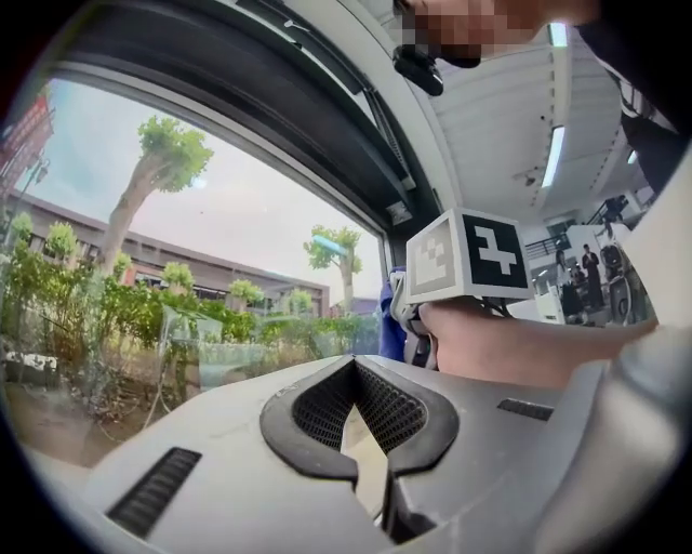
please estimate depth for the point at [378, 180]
25.2 centimetres

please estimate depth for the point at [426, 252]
12.4 centimetres

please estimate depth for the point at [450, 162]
177.4 centimetres

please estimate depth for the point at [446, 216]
10.6 centimetres

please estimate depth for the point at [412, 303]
13.3 centimetres

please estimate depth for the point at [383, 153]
24.5 centimetres

